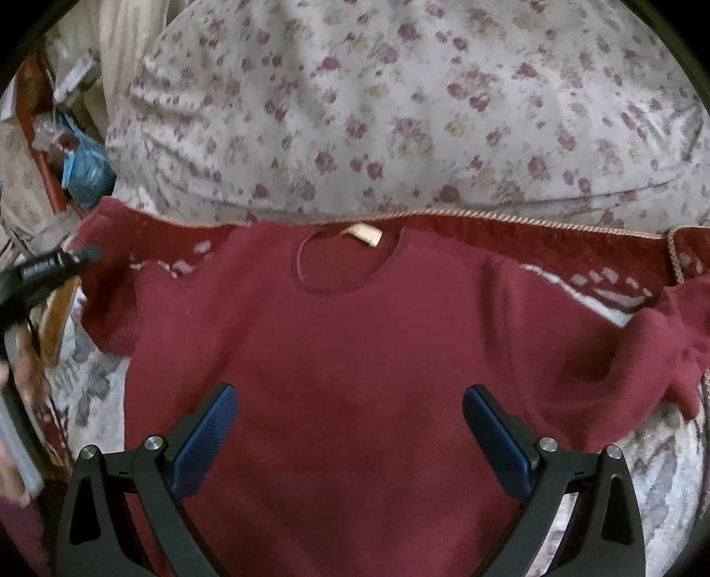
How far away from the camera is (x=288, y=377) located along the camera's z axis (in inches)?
7.00

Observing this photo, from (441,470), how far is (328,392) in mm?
84

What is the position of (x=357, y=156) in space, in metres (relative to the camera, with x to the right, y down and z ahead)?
(0.009, -0.182, 0.299)

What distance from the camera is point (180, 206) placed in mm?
431

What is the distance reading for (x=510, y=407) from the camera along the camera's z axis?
5.11 inches

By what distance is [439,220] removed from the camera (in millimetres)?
294

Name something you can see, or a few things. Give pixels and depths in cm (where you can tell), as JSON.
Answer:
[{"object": "blue plastic bag", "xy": [87, 171]}, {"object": "sweater", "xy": [355, 355], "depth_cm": 18.2}, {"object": "patterned red-and-white blanket", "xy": [590, 293]}, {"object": "large floral-print quilt", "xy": [400, 111], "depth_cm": 25.8}]

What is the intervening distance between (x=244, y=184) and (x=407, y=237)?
0.272 m

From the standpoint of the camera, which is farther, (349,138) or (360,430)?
(349,138)

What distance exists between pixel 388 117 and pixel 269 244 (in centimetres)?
20.5

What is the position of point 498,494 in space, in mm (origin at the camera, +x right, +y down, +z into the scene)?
(76, 97, 99)

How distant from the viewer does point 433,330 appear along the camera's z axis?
182mm

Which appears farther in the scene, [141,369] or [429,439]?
[141,369]

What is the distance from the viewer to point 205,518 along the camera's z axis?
0.111 meters

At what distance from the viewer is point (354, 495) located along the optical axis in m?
0.119

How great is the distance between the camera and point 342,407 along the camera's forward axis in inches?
6.22

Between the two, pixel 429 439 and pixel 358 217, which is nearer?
pixel 429 439

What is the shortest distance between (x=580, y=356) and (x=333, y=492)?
0.179 m
